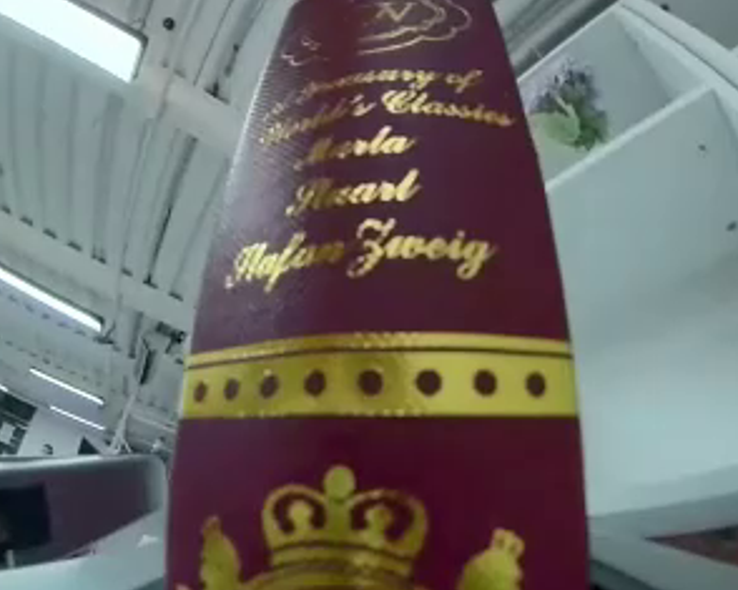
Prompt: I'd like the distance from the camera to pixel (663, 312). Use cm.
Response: 41.7 cm

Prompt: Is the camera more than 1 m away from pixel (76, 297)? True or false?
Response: true

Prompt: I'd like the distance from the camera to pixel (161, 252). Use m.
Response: 2.793 m

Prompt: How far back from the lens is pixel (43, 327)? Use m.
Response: 3.939 m

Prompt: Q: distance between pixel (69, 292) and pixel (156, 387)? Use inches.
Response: 58.0 in

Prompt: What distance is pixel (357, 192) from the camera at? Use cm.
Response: 6.9 cm

